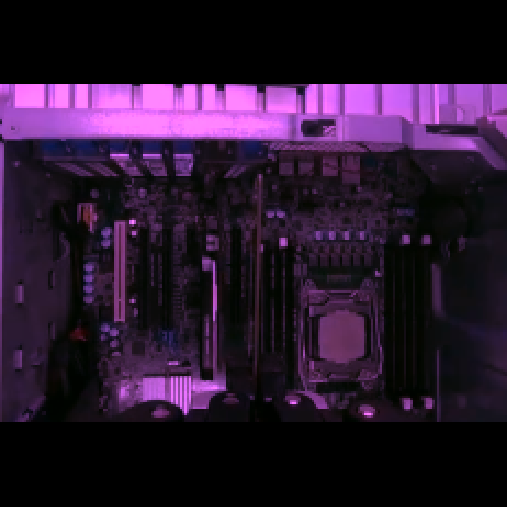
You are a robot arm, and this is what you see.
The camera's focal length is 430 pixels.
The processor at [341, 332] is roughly 4.4 cm across.
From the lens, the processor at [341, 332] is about 38.5 cm away.
